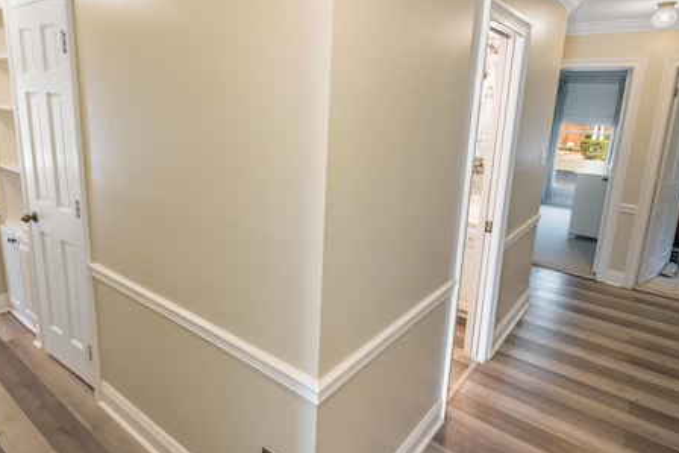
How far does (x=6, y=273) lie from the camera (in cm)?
289

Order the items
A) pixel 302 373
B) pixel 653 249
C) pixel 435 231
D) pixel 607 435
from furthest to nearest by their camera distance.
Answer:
pixel 653 249
pixel 607 435
pixel 435 231
pixel 302 373

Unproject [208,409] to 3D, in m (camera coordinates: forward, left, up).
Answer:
(1.62, 0.51, -0.70)

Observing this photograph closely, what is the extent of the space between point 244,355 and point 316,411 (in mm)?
302

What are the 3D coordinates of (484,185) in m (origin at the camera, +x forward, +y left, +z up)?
(2.47, -0.85, 0.25)

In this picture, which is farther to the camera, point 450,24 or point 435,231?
point 435,231

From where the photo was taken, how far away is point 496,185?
2.43 metres

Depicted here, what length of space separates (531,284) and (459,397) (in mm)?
2033

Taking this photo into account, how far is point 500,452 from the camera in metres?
2.06

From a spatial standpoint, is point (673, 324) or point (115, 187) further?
point (673, 324)

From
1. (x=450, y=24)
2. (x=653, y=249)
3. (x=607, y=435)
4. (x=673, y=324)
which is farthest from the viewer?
(x=653, y=249)

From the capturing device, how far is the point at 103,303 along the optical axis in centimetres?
197

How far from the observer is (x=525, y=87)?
2328 mm

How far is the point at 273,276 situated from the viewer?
1268 mm

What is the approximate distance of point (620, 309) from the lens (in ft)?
11.9

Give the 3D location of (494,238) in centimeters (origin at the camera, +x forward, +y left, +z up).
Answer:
(250, -92, -6)

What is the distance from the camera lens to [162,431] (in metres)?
1.86

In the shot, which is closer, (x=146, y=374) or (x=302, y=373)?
(x=302, y=373)

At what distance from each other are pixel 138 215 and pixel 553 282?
151 inches

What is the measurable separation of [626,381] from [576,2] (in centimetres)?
252

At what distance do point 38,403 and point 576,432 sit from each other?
2.76 m

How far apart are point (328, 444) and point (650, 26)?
4138mm

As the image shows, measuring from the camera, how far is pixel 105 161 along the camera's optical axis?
5.65ft
